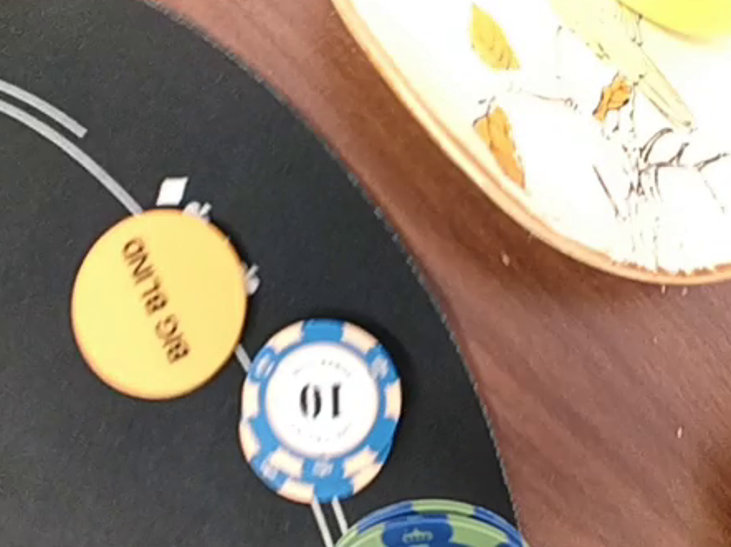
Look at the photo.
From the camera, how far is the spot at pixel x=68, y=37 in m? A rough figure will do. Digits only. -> 0.16
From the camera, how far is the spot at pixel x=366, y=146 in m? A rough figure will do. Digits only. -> 0.16
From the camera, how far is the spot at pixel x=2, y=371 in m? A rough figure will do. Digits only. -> 0.14
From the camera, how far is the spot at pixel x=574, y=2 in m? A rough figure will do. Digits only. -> 0.17
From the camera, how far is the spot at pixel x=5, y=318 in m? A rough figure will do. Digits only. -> 0.14
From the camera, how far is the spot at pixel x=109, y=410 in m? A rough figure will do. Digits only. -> 0.14
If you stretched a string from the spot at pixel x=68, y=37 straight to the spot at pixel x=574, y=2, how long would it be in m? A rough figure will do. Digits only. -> 0.17
